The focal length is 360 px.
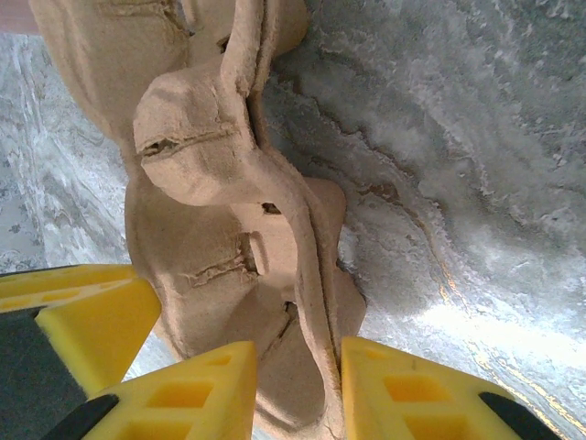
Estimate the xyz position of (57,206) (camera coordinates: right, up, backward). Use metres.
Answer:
(-0.249, 0.014, -0.372)

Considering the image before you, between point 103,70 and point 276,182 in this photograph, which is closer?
point 276,182

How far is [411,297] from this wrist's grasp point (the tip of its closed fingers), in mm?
56

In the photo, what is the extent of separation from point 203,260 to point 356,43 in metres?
0.095

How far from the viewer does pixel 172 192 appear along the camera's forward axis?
106 mm

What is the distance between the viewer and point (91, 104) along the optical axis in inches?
4.59

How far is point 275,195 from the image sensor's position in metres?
0.090

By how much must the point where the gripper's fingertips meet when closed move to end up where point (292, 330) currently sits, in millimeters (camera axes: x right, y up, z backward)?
(-2, -8, -49)

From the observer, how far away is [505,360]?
0.115 m

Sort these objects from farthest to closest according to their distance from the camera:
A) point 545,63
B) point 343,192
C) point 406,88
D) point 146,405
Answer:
point 343,192 → point 406,88 → point 545,63 → point 146,405

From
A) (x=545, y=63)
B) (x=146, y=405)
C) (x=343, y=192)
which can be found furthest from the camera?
(x=343, y=192)

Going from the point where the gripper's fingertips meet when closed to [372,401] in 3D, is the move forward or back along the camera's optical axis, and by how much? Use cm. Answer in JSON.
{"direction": "back", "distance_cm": 3.2}

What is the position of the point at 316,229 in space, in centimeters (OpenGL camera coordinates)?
(0.5, -0.2, -8.9)

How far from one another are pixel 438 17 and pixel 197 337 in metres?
0.135

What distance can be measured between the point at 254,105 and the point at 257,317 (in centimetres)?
8.8

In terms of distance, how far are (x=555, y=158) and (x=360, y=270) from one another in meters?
0.075

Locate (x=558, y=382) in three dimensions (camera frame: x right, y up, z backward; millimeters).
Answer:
(80, -49, -106)

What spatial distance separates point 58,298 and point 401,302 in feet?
0.378

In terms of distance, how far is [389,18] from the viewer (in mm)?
104

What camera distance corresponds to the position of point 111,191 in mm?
271

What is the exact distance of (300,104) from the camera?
0.440ft

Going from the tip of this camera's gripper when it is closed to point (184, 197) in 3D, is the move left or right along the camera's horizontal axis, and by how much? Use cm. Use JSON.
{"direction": "left", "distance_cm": 3.4}

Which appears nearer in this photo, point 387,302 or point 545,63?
point 545,63

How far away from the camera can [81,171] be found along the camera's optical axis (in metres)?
0.298

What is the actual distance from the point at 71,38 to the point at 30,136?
0.313 metres

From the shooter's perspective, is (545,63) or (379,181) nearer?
(545,63)

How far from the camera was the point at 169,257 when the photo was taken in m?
0.134
